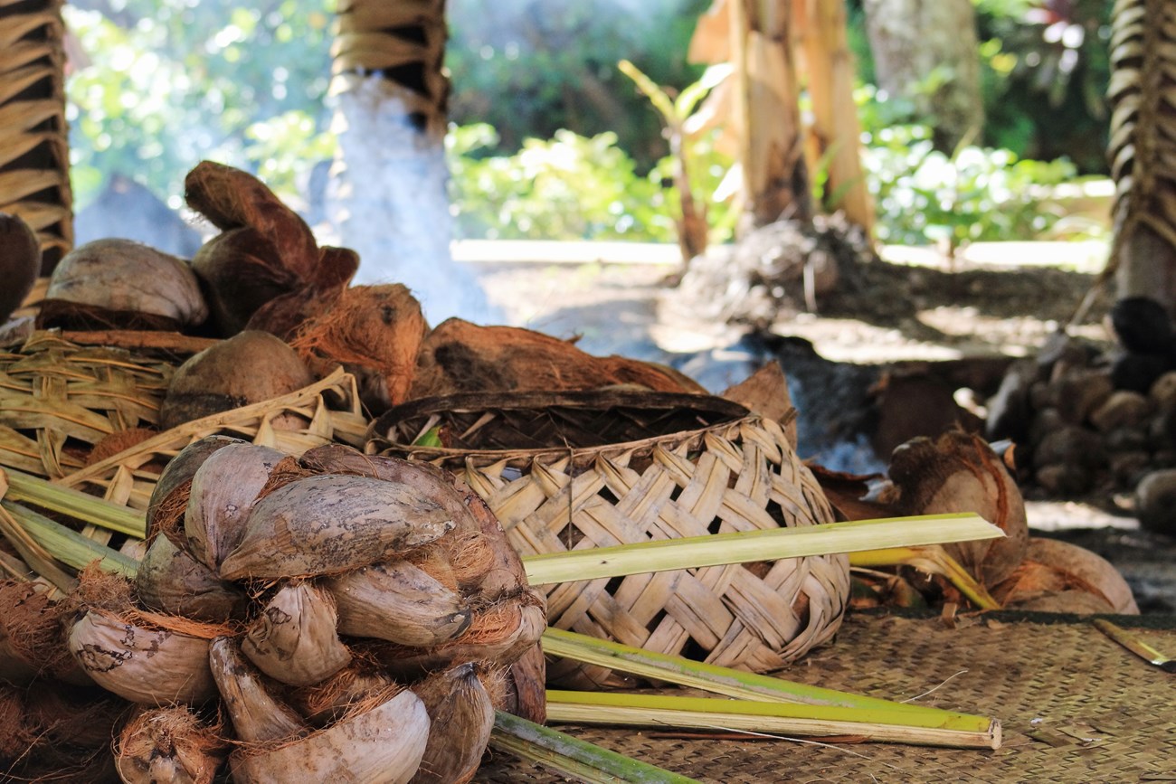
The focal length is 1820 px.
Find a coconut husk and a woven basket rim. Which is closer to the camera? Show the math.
Coconut husk: at (526, 363), depth ≈ 178.2 cm
Woven basket rim: at (548, 400), depth ≈ 160.9 cm
Depths: 160.9 < 178.2
Closer to the camera: woven basket rim
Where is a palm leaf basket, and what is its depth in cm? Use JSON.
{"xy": [642, 501], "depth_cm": 149.6}
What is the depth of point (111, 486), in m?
1.474
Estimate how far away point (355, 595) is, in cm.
116.3
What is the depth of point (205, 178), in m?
1.765
